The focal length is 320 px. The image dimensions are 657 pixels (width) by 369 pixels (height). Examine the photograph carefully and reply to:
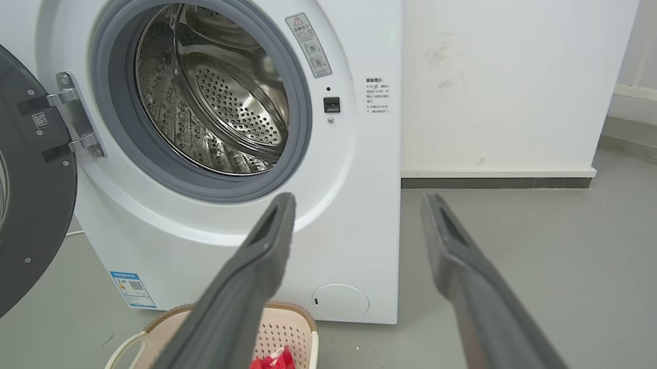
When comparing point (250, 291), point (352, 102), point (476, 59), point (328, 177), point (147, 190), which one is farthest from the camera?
point (476, 59)

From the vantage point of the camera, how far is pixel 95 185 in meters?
0.59

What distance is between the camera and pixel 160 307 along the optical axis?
29.21 inches

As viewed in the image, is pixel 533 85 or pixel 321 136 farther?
pixel 533 85

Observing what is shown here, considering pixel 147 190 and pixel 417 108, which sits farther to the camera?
pixel 417 108

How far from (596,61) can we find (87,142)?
1.22m

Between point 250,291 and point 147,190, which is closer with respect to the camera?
point 250,291

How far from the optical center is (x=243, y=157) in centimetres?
88.5

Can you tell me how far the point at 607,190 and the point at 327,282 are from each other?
1.03 m

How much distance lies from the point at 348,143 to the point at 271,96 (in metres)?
0.44

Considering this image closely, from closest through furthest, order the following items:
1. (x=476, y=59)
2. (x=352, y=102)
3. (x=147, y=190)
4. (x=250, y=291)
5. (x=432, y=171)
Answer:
(x=250, y=291) → (x=352, y=102) → (x=147, y=190) → (x=476, y=59) → (x=432, y=171)

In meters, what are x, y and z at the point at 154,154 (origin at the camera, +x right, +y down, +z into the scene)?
(-0.305, -0.052, 0.584)

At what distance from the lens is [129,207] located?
60.6cm

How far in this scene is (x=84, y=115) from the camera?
53.7 cm

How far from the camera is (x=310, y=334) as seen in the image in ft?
1.81

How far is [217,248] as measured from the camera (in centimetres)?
61.3

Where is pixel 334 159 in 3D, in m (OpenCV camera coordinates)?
(0.008, -0.039, 0.497)

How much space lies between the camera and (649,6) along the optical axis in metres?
1.06

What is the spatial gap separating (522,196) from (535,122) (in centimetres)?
24.6

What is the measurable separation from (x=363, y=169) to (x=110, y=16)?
409 mm

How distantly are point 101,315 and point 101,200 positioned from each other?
374 mm

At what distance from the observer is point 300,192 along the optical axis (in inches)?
21.20

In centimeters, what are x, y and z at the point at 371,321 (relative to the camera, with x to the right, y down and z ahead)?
(8.5, 28.1, 65.5)
